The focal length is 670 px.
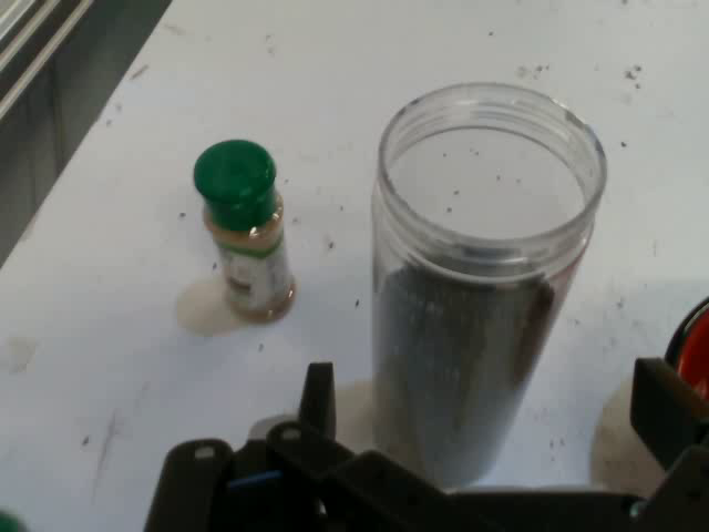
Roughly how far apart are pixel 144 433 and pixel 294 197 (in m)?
0.166

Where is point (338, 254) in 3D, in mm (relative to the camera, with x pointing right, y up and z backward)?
(-10, 6, -392)

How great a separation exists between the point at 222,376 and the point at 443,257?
0.197 metres

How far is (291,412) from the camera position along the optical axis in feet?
1.099

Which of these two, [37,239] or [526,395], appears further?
[37,239]

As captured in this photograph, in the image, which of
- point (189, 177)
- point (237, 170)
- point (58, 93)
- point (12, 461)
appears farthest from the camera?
point (58, 93)

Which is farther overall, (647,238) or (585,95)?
(585,95)

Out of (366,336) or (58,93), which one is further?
(58,93)

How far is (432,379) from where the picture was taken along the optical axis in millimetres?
234

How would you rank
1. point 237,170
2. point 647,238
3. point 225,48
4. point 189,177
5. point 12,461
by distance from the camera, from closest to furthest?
point 237,170
point 12,461
point 647,238
point 189,177
point 225,48

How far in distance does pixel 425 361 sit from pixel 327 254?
17.5 centimetres

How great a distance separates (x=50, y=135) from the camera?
740mm

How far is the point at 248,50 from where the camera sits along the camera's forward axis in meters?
0.508

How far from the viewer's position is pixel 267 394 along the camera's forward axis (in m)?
0.341

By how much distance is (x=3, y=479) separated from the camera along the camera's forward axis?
31.9 cm

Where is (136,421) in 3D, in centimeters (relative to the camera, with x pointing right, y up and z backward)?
(-10.8, -7.8, -33.4)

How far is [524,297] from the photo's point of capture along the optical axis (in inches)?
7.71

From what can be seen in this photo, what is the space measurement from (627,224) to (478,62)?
0.558 feet

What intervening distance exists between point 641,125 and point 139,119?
0.340m

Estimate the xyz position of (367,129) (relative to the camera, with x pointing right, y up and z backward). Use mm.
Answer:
(8, 92, -454)

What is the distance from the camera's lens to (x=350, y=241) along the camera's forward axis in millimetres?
398

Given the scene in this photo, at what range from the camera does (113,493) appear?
1.029 ft

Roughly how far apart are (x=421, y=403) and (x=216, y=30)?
1.257 feet
